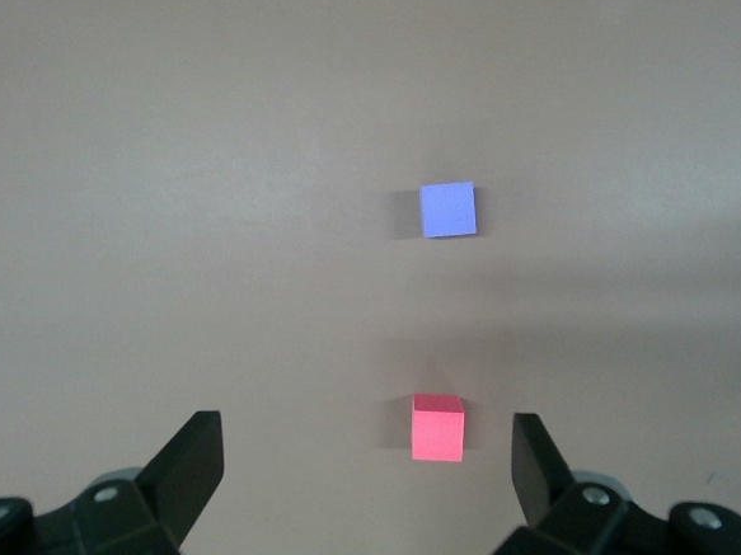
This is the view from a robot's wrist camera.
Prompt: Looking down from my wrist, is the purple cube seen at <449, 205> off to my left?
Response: nope

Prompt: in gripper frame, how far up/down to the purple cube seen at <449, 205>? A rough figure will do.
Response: Move 0.08 metres up.

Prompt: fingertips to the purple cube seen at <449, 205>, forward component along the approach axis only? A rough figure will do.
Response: Estimated 0.42 metres.

